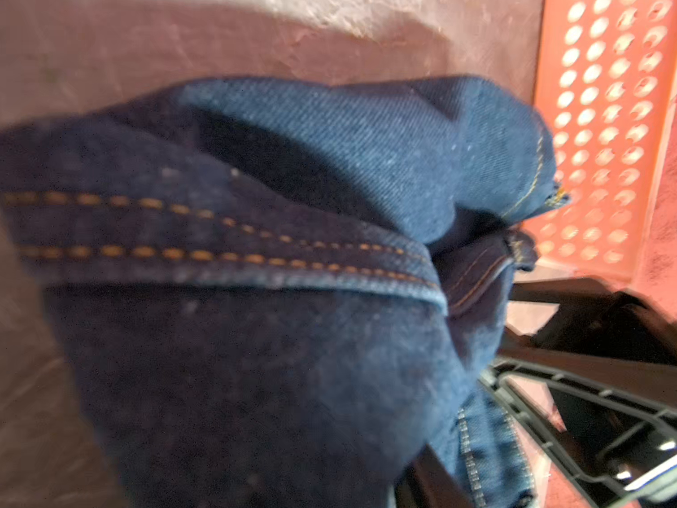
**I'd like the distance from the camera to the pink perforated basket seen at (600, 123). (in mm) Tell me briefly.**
Roughly 246mm.

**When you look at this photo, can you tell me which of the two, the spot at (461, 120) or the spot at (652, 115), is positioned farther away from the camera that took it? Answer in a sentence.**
The spot at (652, 115) is the more distant one.

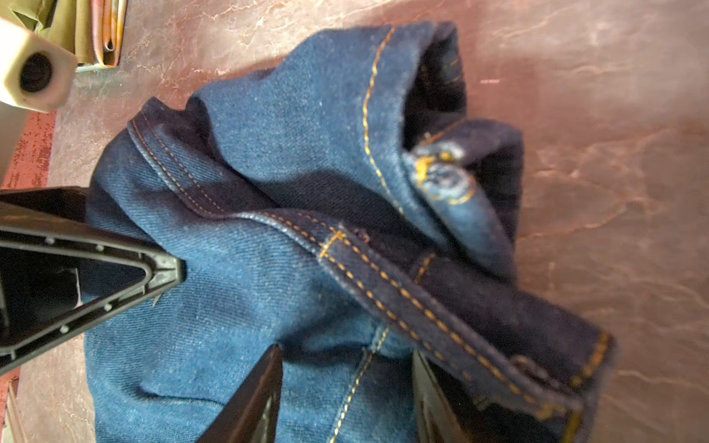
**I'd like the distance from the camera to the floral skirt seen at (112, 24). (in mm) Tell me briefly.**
Roughly 256mm.

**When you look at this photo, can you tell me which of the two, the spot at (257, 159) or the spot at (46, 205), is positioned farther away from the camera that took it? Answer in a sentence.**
The spot at (46, 205) is the more distant one.

